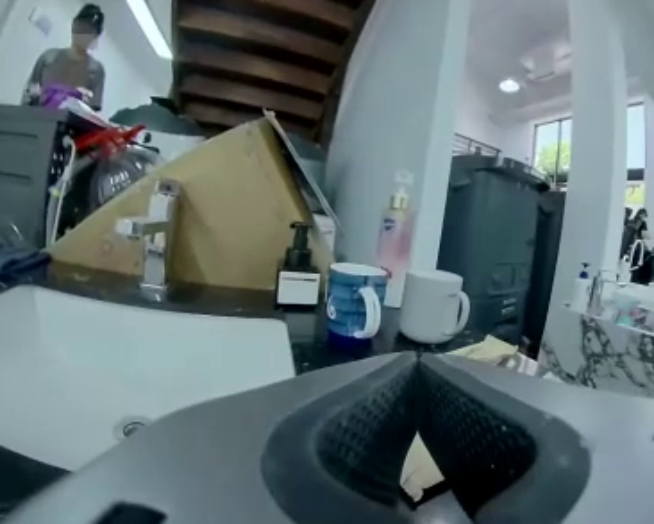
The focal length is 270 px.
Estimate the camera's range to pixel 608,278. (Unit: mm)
773 millimetres.

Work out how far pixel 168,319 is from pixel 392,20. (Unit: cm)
177.5 centimetres.

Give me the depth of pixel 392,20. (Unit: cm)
118.5 centimetres.

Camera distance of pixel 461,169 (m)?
0.904 metres.

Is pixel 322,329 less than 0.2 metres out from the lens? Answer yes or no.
No.

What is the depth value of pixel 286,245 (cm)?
50.6 centimetres.

